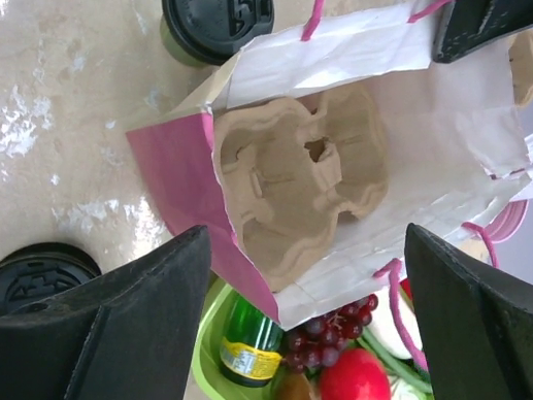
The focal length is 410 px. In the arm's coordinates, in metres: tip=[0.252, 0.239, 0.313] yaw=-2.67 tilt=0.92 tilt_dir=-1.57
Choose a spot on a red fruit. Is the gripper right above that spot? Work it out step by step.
Red fruit: at (355, 388)
Spot straight below the gripper: (157, 177)
Gap right in the image ≈ 0.171 m
Gap up in the image ≈ -0.223 m
Image right, in the arm's axes = (cos(yaw), sin(yaw)) = (cos(-2.67), sin(-2.67)) = (-0.891, -0.454)
Image up, in the arm's axes = (-sin(yaw), cos(yaw)) = (0.454, -0.891)
Move = gap right * image right + gap up * image up = 0.171 * (-0.891, -0.454) + (-0.223) * (0.454, -0.891) = (-0.254, 0.121) m
Target = tip + move = (0.252, 0.239) + (-0.254, 0.121) = (-0.002, 0.360) m
Distance to move = sqrt((-0.254)^2 + 0.121^2) = 0.281 m
Lined up (within 0.02 m)? 0.281 >= 0.02, so no
